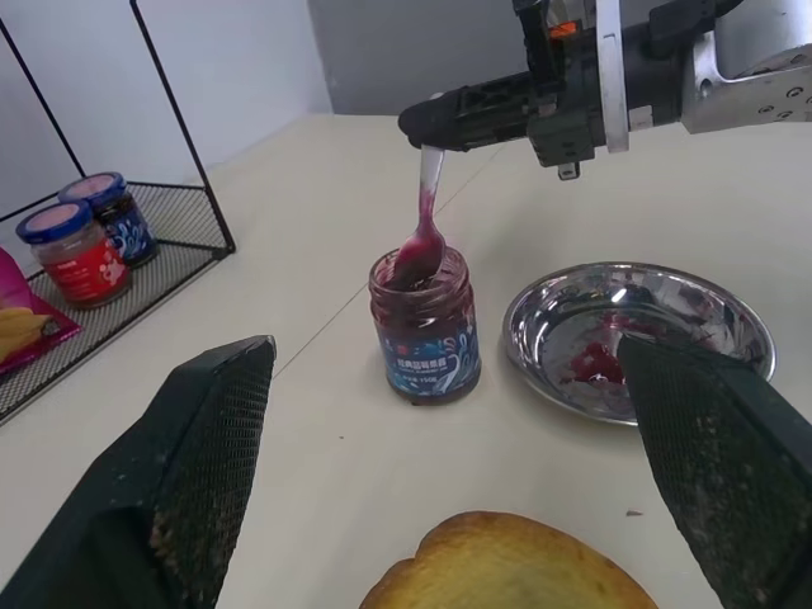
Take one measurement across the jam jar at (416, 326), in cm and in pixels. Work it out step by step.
Physical size ≈ 5.3 cm
Endpoints: (377, 331), (475, 320)
Size in the image = √((475 − 377)² + (331 − 320)²) = 99 px
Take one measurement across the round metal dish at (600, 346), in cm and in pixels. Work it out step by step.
Physical size ≈ 12.8 cm
Endpoints: (522, 373), (738, 300)
Size in the image = √((738 − 522)² + (373 − 300)²) = 228 px
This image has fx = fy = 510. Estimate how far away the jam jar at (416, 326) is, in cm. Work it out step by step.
Depth = focal length × physical size ÷ size in the image = 510 × 5.3 ÷ 99 = 27.3 cm
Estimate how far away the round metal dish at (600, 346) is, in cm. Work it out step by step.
Depth = focal length × physical size ÷ size in the image = 510 × 12.8 ÷ 228 = 28.6 cm
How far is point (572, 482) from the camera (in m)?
0.235
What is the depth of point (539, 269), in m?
0.380
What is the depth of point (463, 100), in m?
0.234
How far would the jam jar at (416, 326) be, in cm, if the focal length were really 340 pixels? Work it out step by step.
Depth = focal length × physical size ÷ size in the image = 340 × 5.3 ÷ 99 = 18.2 cm
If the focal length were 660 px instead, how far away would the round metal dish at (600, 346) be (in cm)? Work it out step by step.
Depth = focal length × physical size ÷ size in the image = 660 × 12.8 ÷ 228 = 37.1 cm
